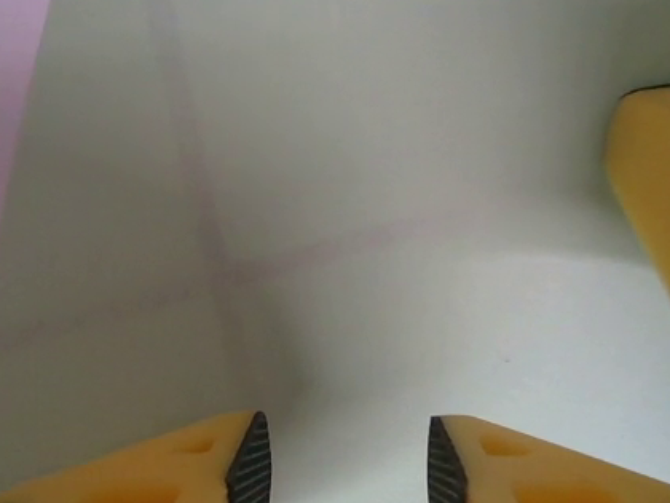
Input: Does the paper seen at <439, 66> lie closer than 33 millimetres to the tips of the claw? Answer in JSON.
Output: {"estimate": false}
